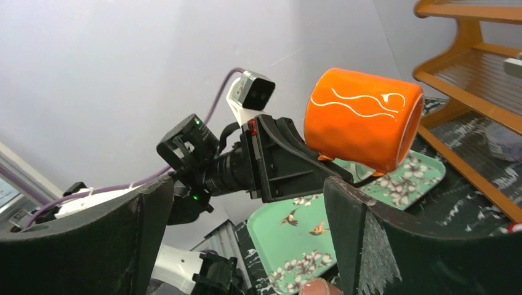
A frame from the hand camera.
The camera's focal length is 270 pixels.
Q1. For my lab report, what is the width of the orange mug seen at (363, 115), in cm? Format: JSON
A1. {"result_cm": 10.0}

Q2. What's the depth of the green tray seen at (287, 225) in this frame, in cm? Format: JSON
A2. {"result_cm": 68.9}

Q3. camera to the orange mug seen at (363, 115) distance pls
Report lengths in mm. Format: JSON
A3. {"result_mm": 223}

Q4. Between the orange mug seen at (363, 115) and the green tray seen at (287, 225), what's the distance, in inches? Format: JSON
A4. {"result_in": 20.4}

